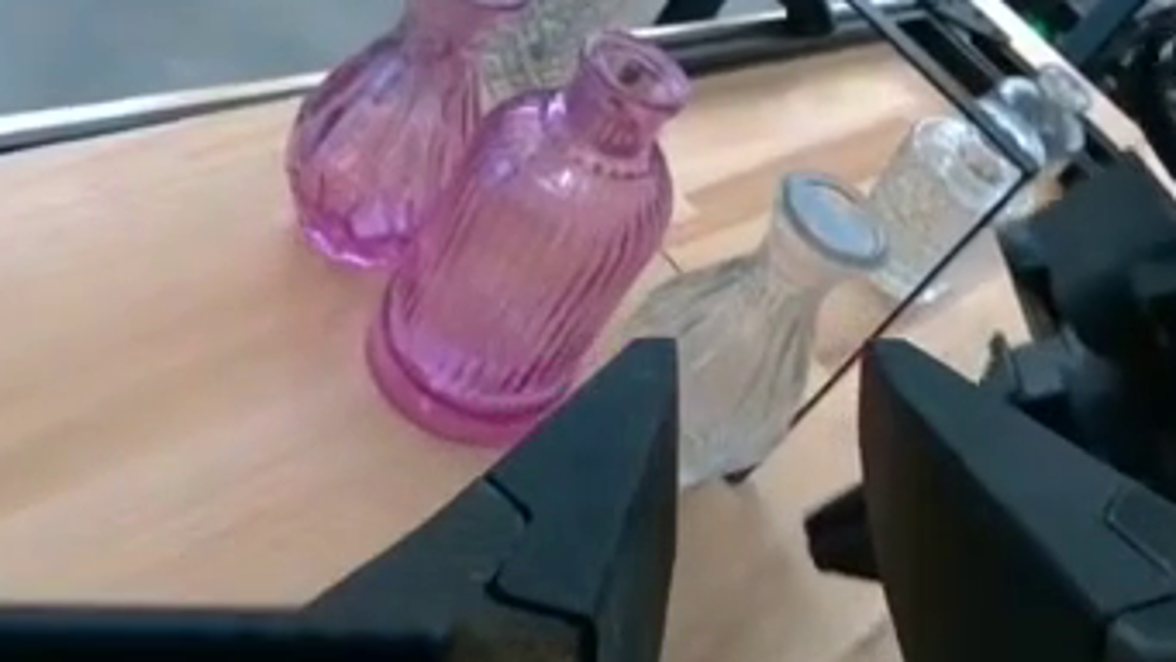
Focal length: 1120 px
Estimate the actual length of the ribbed pink vase at x=532, y=249. about 0.130 m
Distance of the ribbed pink vase at x=532, y=249 from the lens? about 0.303 m
